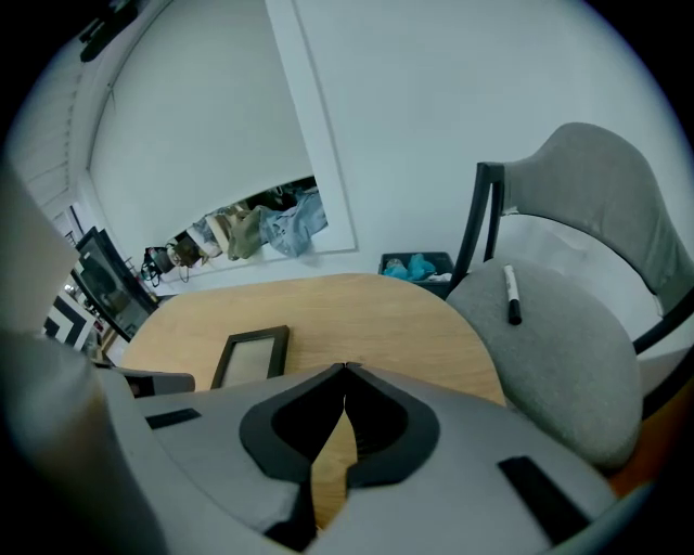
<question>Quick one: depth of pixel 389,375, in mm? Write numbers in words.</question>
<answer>eighty-nine millimetres</answer>
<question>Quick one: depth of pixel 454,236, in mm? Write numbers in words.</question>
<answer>six hundred eleven millimetres</answer>
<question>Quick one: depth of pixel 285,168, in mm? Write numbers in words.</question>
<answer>seven hundred seventeen millimetres</answer>
